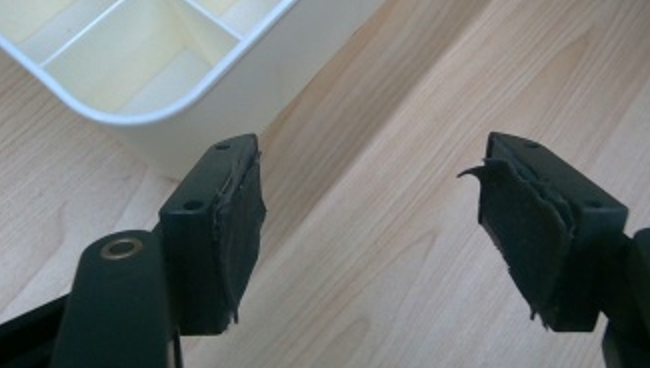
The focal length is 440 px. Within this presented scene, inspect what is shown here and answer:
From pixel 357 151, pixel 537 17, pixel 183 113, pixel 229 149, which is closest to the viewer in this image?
pixel 229 149

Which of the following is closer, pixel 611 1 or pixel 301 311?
pixel 301 311

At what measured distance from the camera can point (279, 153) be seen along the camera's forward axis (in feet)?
0.674

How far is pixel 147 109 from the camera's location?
8.21 inches

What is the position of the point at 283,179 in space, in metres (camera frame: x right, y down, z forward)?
(-0.019, -0.002, 0.202)

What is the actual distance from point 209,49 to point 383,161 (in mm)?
94

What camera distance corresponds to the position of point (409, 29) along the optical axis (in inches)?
8.95

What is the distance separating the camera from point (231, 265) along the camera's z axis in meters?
0.084

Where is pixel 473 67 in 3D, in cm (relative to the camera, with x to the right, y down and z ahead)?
(7.7, -6.1, 22.1)

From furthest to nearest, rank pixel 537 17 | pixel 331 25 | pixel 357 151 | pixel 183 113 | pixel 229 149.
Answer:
pixel 537 17
pixel 357 151
pixel 331 25
pixel 183 113
pixel 229 149

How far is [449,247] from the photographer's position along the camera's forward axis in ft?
0.635

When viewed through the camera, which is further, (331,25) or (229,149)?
(331,25)

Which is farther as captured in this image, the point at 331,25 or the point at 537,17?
the point at 537,17

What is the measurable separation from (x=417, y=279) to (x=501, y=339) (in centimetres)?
4.3

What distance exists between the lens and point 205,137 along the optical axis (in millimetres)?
153

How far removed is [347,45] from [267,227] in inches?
4.04

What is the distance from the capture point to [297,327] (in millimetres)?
183

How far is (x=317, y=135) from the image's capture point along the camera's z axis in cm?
20.8

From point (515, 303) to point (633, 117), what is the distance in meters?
0.118

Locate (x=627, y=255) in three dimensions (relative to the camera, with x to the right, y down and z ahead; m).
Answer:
(0.051, 0.012, 0.072)

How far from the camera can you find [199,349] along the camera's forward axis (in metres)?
0.180

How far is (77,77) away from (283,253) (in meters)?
0.109

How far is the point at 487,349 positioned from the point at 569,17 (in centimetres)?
18.3
